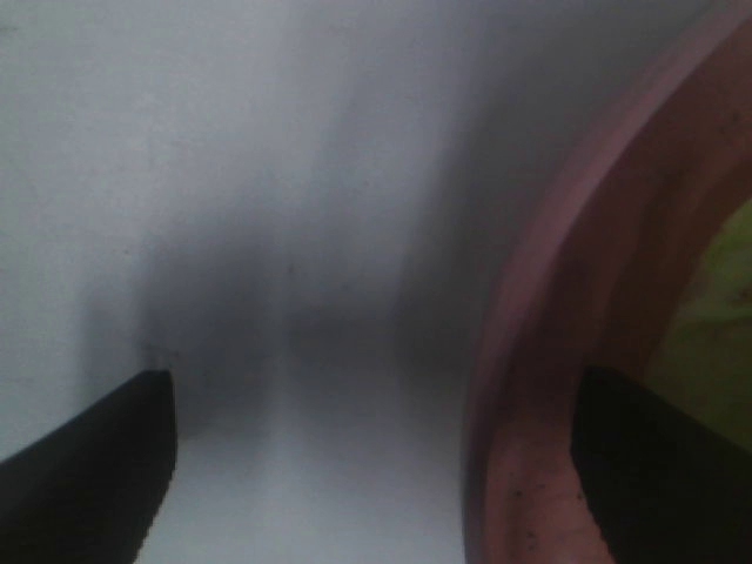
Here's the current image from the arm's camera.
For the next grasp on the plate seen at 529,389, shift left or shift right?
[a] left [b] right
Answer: b
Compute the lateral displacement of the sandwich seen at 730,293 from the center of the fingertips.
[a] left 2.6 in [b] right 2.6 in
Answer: b
